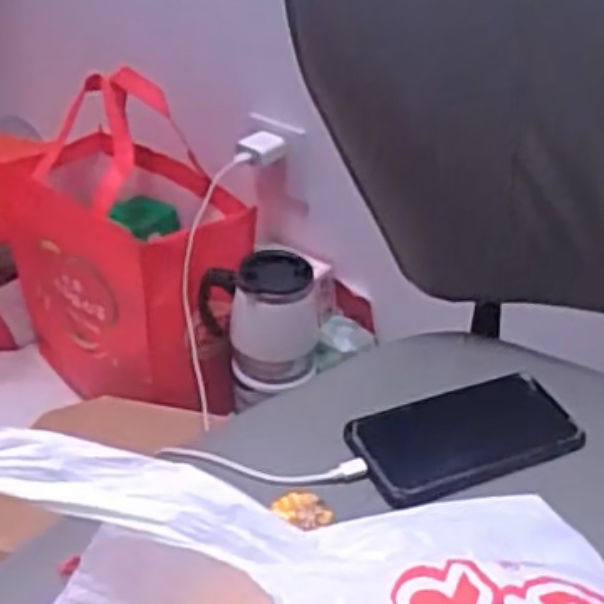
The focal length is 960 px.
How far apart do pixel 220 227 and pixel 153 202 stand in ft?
0.64

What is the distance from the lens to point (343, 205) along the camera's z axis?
110.6 cm

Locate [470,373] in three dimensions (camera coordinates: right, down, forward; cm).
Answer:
(11.0, 4.7, 61.9)

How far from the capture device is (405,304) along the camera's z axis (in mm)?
1165

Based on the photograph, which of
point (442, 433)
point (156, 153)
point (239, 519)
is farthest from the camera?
point (156, 153)

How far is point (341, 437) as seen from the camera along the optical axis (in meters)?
0.56

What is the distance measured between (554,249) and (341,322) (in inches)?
22.42

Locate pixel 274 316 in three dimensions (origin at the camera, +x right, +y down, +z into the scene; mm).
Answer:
(-31, 17, 1087)

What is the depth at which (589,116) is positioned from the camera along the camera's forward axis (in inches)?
23.12

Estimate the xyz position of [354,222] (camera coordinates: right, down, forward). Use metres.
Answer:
(0.062, -0.091, 1.115)

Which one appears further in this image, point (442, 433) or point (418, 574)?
point (442, 433)

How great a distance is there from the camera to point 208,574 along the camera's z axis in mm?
385

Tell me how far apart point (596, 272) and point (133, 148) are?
2.399 ft

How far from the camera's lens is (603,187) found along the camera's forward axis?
0.60 meters

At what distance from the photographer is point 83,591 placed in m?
0.35

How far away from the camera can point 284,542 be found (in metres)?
0.31

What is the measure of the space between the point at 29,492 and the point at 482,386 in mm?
371

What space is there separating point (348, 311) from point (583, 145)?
23.62 inches

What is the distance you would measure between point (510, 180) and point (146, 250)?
21.14 inches

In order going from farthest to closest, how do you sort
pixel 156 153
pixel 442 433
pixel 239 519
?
pixel 156 153
pixel 442 433
pixel 239 519

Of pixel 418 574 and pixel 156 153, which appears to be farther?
pixel 156 153

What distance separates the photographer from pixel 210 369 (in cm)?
116.8
